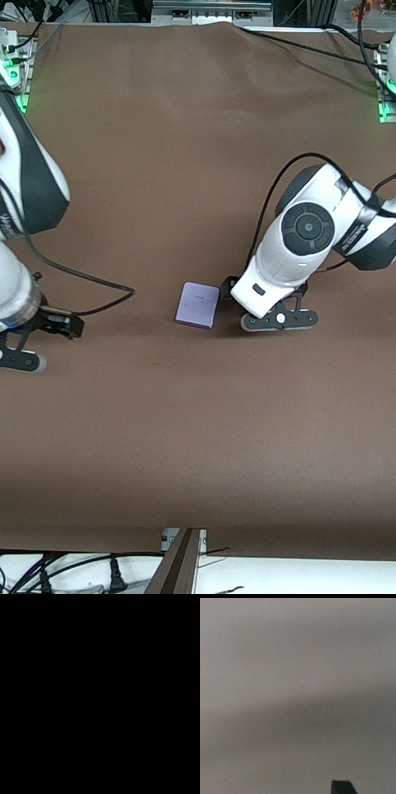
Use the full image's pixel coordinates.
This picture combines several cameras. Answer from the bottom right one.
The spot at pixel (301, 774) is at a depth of 12.8 inches.
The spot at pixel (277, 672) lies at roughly 11.9 inches from the camera.
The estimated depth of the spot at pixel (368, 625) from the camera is 11.9 inches.
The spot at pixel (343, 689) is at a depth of 12.3 inches.
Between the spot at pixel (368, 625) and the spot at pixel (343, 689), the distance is 2.1 inches.
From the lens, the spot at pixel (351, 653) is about 12.1 inches away.
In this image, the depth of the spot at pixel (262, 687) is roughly 12.0 inches.
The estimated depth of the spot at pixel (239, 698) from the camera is 11.9 inches.
